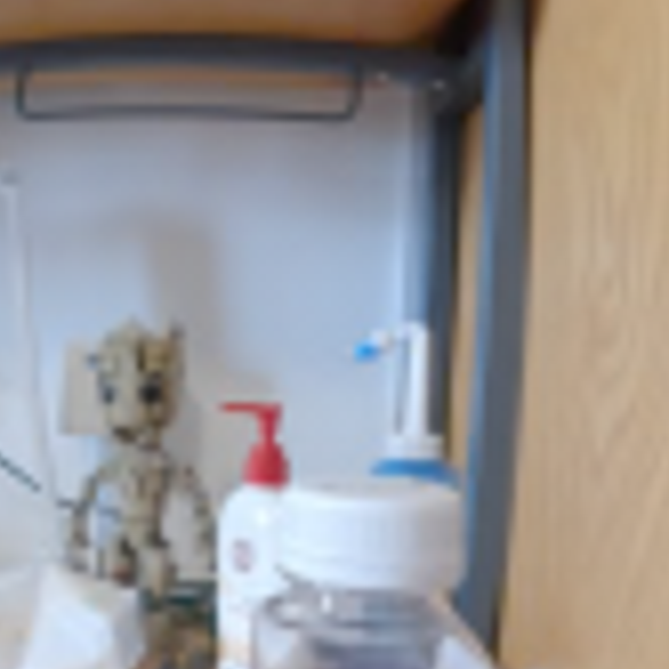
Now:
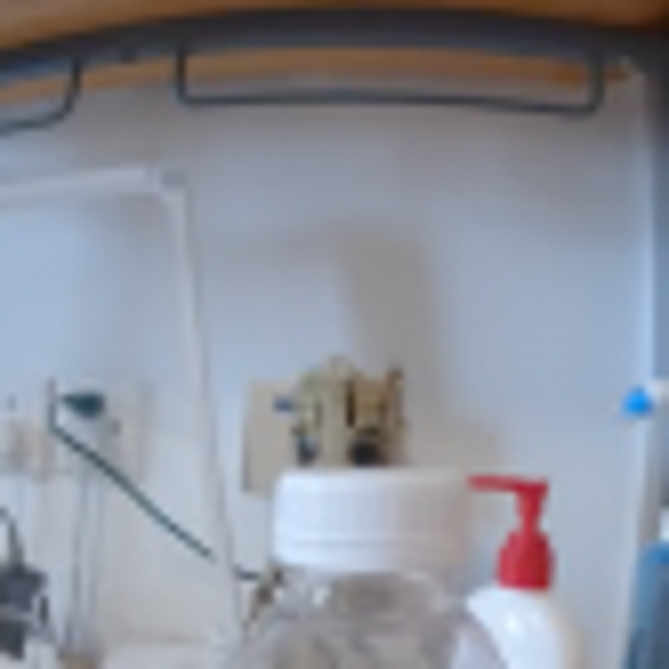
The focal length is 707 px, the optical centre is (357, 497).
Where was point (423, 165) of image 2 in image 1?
[214, 159]
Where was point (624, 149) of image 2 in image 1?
[387, 142]
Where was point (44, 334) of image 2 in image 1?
out of view
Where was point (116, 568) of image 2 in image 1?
out of view
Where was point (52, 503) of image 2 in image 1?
out of view
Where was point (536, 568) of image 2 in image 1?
[273, 472]
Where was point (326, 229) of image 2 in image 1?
[132, 215]
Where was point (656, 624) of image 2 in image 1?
hidden
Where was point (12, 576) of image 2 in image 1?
out of view
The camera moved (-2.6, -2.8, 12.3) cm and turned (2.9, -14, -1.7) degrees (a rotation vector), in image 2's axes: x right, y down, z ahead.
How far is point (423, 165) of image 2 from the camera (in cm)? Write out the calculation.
Match in image 1: (214, 159)
Lens distortion: too large to triangulate
Depth ≈ 52.4 cm
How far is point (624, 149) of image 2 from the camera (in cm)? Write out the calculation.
Match in image 1: (387, 142)
Lens distortion: too large to triangulate
Depth ≈ 50.5 cm
